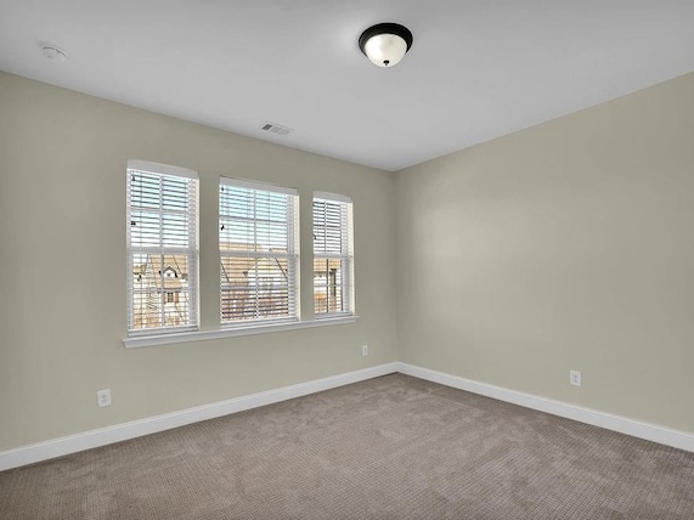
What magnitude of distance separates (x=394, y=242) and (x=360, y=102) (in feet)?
7.54

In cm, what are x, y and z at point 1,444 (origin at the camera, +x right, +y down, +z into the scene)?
(-228, 122, 261)

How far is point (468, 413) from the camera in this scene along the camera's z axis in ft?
11.4

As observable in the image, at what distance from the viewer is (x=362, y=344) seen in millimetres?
4672

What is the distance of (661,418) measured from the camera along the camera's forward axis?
279cm

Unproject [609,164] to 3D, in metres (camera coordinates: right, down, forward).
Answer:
(2.14, -0.78, 3.08)

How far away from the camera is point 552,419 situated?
3.28m

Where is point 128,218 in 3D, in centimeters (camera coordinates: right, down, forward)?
(-177, -34, 316)

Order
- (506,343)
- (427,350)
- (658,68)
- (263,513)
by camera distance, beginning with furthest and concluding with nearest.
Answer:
(427,350), (506,343), (658,68), (263,513)

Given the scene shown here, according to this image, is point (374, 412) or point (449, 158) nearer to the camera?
point (374, 412)

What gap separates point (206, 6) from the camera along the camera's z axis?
2.02 meters

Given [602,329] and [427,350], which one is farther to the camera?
[427,350]

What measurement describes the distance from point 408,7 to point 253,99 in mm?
1478

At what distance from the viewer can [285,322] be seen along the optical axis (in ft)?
13.2

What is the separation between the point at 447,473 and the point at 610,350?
1737mm

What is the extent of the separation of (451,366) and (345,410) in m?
1.42

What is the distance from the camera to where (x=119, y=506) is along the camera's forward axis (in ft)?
7.15

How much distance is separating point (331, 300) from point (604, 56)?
3325mm

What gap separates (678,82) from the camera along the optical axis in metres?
2.72

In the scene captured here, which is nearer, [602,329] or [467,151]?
[602,329]

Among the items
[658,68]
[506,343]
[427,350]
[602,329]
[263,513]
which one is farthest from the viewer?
[427,350]

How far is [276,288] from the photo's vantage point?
4050mm

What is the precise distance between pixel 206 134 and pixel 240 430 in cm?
262
